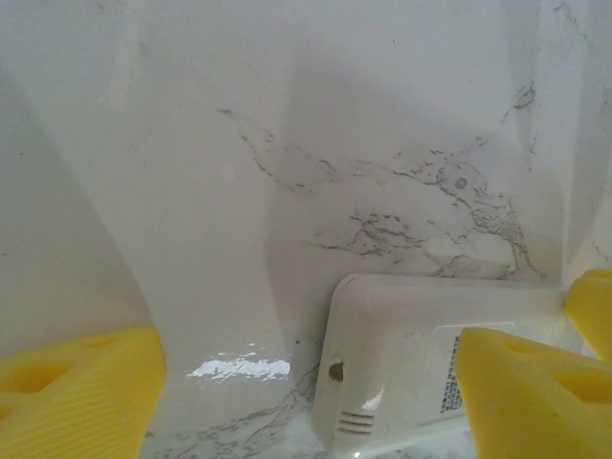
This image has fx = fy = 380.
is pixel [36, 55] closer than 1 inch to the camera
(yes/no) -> No
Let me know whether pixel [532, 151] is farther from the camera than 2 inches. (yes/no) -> Yes
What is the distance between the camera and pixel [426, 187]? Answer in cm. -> About 12.4 centimetres
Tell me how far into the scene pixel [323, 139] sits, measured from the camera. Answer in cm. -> About 10.4 centimetres
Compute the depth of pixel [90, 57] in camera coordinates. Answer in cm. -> About 7.6 centimetres
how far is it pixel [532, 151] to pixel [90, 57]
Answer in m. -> About 0.152 metres
